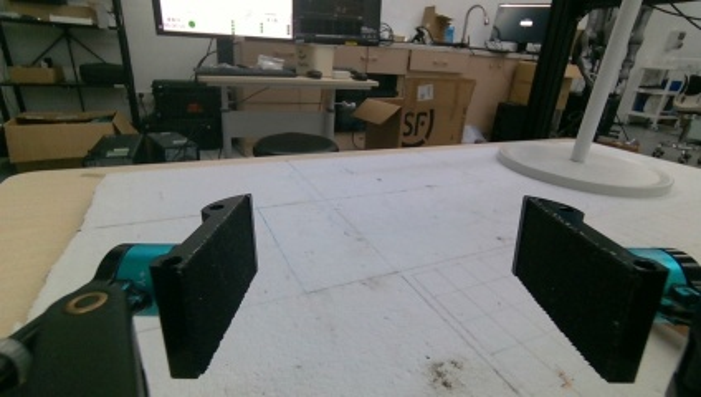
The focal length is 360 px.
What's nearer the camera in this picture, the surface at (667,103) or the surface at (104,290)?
the surface at (104,290)

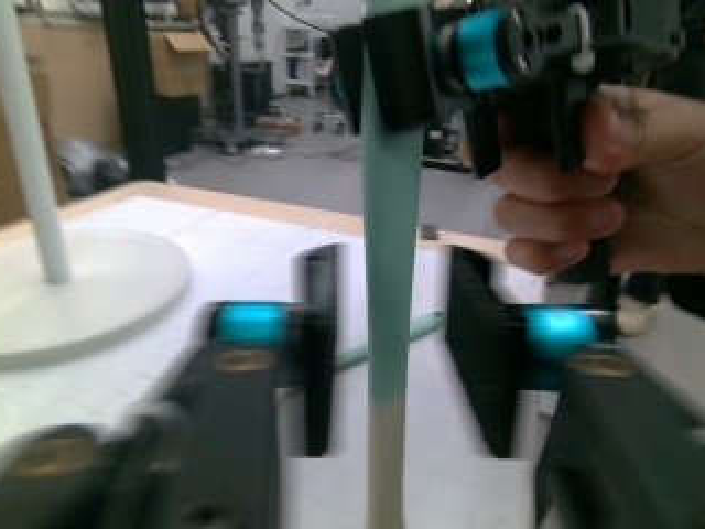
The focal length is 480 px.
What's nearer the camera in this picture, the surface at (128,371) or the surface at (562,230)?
the surface at (562,230)

